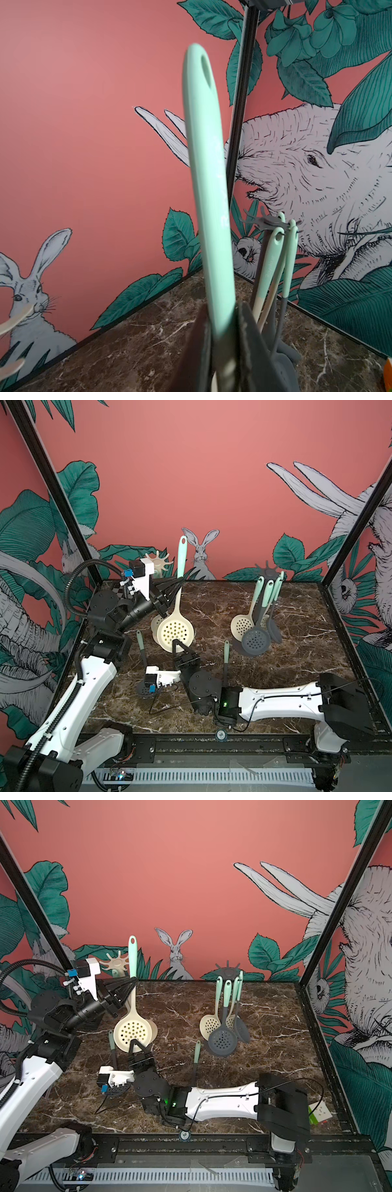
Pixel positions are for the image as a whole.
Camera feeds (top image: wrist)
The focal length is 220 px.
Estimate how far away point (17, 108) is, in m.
0.382
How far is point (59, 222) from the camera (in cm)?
47.6
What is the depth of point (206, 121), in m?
0.077
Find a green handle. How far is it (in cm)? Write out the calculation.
Position in the image: (207, 170)
Edges: (197, 219), (228, 215)
Apparent span = sqrt((228 - 197)^2 + (219 - 215)^2) = 31 px
Physical span: about 1.2 cm
Distance = focal length * physical span / apparent span = 220 * 1.2 / 31 = 8.5 cm
